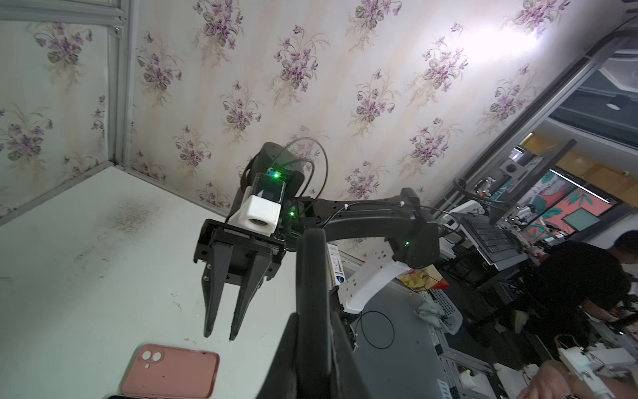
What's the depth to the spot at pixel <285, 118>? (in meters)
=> 0.685 m.
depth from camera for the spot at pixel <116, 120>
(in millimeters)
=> 676 mm.
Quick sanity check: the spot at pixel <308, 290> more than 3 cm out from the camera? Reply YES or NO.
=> YES.
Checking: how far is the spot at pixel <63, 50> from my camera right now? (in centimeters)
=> 48.7 cm.
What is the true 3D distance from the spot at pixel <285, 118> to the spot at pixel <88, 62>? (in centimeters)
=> 49.0 cm.
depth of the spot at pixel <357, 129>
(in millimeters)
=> 690 mm.
